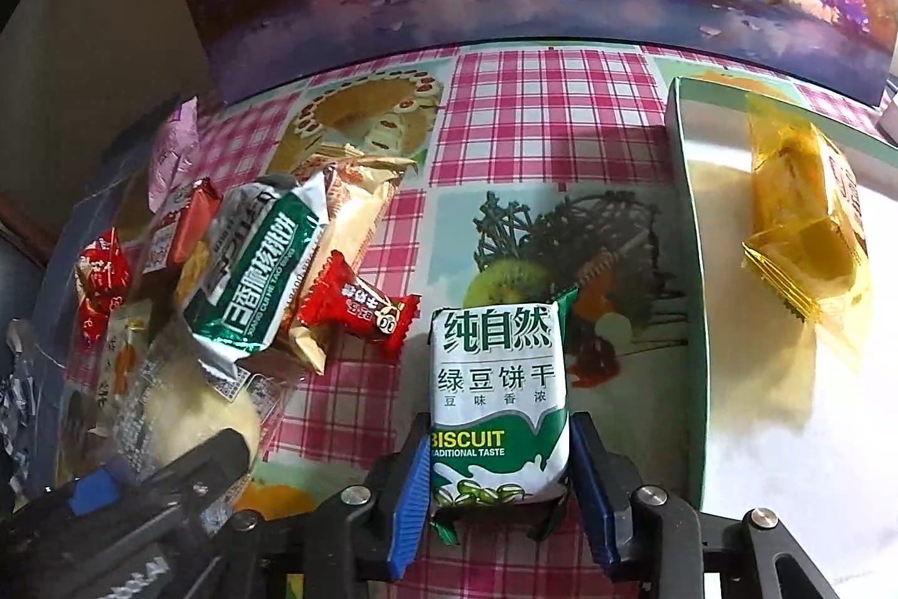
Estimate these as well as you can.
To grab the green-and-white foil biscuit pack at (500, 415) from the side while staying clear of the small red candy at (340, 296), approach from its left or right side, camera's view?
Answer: right
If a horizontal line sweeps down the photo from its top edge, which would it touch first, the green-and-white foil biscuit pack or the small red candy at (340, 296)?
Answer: the small red candy
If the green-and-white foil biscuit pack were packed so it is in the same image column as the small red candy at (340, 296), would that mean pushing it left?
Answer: yes
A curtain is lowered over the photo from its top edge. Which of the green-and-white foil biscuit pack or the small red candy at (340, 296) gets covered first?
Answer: the small red candy
